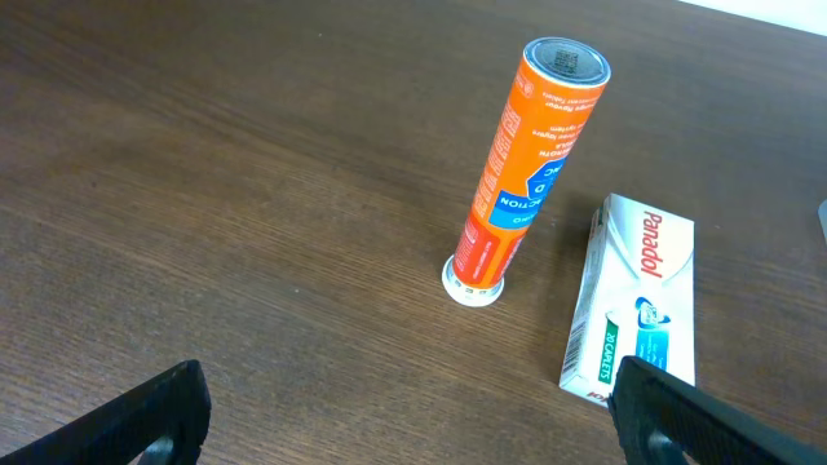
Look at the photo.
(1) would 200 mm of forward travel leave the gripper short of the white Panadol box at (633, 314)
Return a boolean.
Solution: False
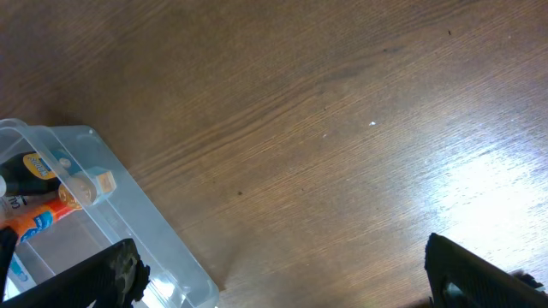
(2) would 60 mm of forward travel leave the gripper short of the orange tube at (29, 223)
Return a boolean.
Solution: True
